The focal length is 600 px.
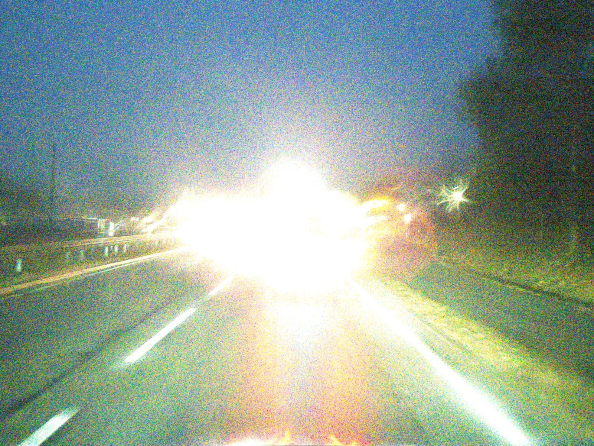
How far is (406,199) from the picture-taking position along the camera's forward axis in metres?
68.9

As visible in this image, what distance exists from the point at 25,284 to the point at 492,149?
2225 cm

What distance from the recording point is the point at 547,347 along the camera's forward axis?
7020mm

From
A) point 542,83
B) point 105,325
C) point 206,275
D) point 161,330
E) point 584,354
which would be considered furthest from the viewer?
point 542,83

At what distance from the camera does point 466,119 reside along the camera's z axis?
30059 millimetres

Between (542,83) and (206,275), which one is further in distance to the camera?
(542,83)

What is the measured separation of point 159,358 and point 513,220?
23892 millimetres

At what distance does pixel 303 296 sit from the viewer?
11880mm

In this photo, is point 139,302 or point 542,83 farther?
point 542,83

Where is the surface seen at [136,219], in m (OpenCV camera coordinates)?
(-5.90, -0.13, 22.11)

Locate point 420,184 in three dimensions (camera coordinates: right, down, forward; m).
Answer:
(14.12, -4.16, 68.53)

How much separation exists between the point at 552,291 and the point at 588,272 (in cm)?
108

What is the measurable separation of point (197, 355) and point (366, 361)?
6.63ft

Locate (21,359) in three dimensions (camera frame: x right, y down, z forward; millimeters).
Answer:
(-3007, 1425, 6586)

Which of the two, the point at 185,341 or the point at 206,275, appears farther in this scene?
the point at 206,275

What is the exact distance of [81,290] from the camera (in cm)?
1299

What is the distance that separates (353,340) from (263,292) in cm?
417

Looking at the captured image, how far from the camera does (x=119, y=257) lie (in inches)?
873

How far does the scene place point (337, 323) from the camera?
9405 mm

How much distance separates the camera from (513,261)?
794 inches

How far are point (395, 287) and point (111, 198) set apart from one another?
1290 centimetres

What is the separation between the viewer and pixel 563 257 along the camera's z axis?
16.9 meters

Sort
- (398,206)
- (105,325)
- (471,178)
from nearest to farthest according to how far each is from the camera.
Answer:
(105,325), (471,178), (398,206)
